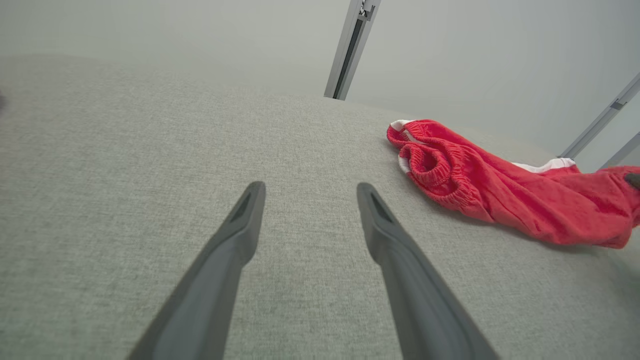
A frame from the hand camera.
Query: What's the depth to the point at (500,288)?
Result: Around 188 mm.
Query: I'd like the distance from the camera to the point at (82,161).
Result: Around 181 mm.
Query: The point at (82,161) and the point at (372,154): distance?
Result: Around 264 mm.
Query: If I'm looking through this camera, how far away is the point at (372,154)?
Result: Around 284 mm.
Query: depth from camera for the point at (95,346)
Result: Around 108 mm.
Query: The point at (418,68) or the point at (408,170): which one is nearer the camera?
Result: The point at (408,170).
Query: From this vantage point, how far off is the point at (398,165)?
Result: Around 277 mm.
